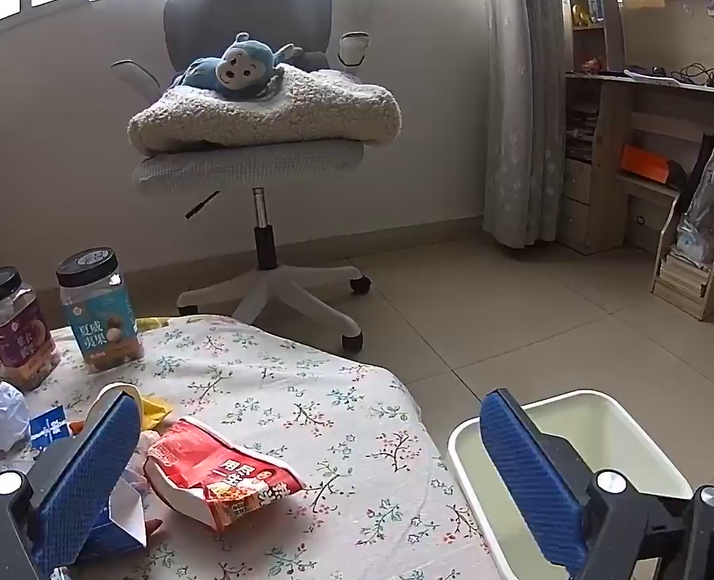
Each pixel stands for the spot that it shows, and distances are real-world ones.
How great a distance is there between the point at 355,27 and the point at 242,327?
1174 millimetres

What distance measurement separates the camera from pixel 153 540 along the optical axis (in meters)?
0.289

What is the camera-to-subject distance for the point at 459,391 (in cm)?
87.0

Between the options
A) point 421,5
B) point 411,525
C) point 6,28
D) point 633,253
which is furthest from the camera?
point 633,253

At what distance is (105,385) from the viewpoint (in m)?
0.479

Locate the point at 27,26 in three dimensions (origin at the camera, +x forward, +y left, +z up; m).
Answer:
(0.853, 1.064, 0.881)

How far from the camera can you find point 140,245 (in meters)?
1.307

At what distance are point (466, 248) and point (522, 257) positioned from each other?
0.230 metres

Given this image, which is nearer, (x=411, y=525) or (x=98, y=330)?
(x=411, y=525)

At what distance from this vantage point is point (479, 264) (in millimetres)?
1465

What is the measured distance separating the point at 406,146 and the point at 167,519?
1.451 m

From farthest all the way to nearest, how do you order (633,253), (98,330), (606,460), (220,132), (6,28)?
(633,253) → (6,28) → (220,132) → (98,330) → (606,460)

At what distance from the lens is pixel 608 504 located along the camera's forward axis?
0.203 feet

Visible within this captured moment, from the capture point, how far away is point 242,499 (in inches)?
11.27

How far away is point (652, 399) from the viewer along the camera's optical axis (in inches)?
30.15

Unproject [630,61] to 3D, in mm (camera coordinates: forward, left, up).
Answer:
(1352, -1243, 977)

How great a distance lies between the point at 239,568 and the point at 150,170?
71.3cm

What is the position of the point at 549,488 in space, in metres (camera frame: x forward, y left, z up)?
(0.077, -0.043, -0.043)

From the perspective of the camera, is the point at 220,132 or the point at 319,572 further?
the point at 220,132

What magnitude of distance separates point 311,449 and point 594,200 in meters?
1.513

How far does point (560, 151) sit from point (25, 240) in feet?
6.541

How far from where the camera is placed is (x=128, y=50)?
3.408 ft

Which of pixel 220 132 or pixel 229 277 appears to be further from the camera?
pixel 229 277
